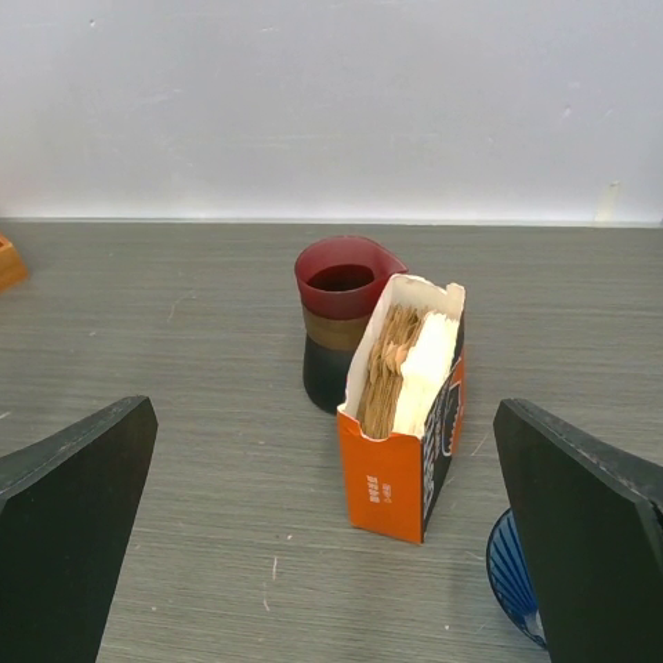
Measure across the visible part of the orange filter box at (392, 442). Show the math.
Real size ≈ 17.6 cm
Endpoints: (369, 529), (435, 286)
Apparent size = √((435 - 369)² + (529 - 286)²) = 252 px
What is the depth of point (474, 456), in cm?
47.1
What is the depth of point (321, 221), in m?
0.751
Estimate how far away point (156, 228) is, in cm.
76.2
